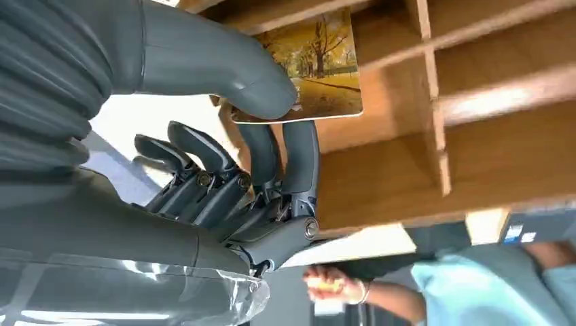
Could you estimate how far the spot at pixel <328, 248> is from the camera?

0.514 metres.

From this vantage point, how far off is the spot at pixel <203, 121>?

0.300 metres.

